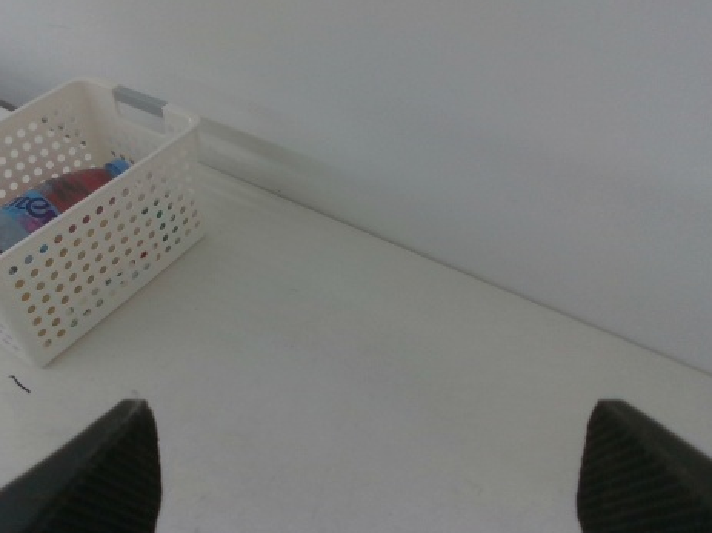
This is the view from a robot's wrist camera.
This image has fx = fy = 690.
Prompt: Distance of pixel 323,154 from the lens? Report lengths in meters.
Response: roughly 0.743 m

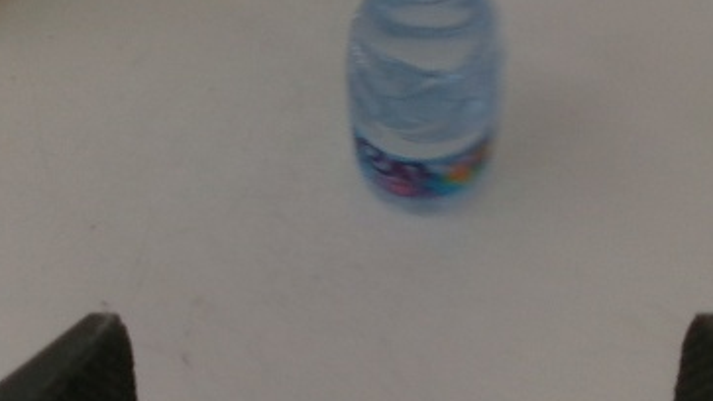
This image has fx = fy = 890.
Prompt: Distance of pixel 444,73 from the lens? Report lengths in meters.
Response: roughly 0.315 m

